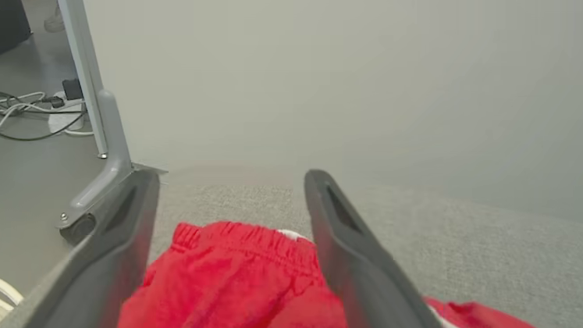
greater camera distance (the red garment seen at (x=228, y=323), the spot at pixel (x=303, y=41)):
spot at pixel (x=303, y=41)
